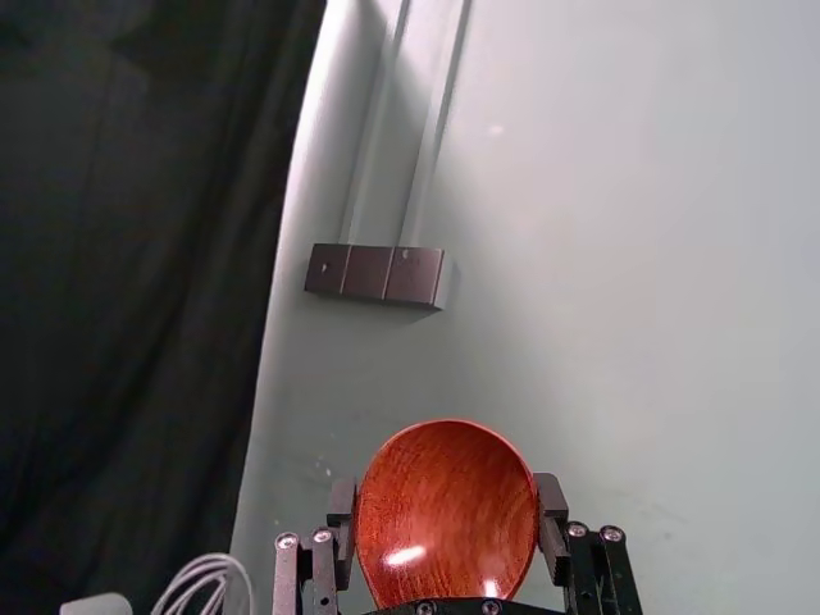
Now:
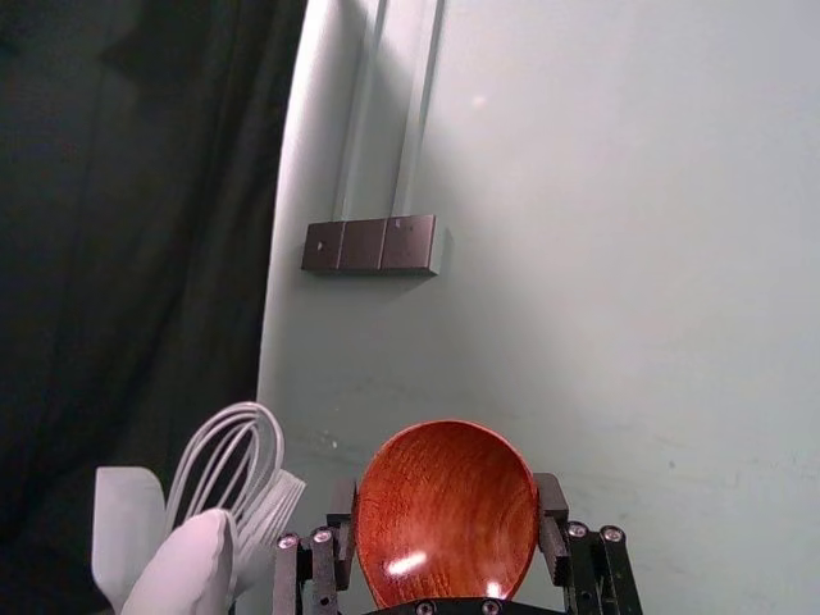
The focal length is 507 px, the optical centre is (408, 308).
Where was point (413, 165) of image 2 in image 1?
[424, 191]
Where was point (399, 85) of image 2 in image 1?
[415, 104]
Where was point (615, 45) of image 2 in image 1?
[642, 85]
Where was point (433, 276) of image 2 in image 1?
[438, 310]
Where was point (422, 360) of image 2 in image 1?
[421, 397]
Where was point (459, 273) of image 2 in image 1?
[464, 310]
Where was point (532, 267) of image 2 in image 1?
[539, 312]
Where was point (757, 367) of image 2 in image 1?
[765, 444]
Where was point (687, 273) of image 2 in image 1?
[699, 337]
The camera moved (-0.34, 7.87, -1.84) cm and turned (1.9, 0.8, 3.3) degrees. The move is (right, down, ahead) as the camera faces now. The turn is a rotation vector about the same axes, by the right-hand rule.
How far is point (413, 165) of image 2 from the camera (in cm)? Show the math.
Same point in image 1: (424, 191)
Lens distortion: small
Without the rotation = (424, 191) rotated by (-1.9, -0.8, -3.3) degrees = (411, 208)
Disparity in y = 208 - 165 = 43 px
Pixels from centre = 208 - 308 = -100 px
Depth = (focal length * move down - pixels from centre * move ahead) / disparity = (507 * 7.87 - (-100) * (-1.84)) / 43 = (3990.09 - 184) / 43 = 3806.09 / 43 = 88.5 cm
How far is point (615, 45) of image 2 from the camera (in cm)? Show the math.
Same point in image 1: (642, 85)
Lens distortion: small
Without the rotation = (642, 85) rotated by (-1.9, -0.8, -3.3) degrees = (618, 94)
Disparity in y = 94 - 45 = 49 px
Pixels from centre = 94 - 308 = -214 px
Depth = (focal length * move down - pixels from centre * move ahead) / disparity = (507 * 7.87 - (-214) * (-1.84)) / 49 = (3990.09 - 393.76) / 49 = 3596.33 / 49 = 73.4 cm
